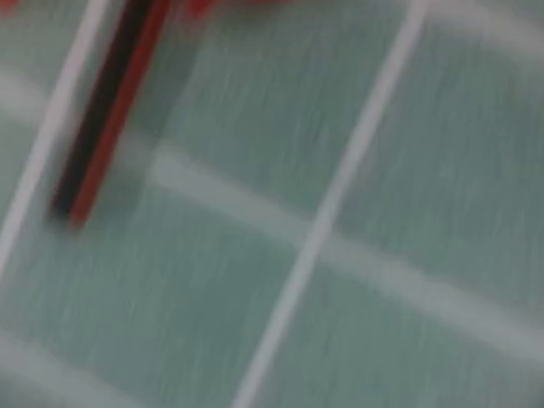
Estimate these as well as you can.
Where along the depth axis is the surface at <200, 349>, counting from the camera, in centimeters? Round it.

19 centimeters

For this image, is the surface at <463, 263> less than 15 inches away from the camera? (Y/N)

Y

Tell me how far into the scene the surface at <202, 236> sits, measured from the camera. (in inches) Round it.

7 inches

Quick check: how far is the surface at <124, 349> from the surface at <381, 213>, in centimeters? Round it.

5 centimeters

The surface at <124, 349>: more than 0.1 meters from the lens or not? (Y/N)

Y

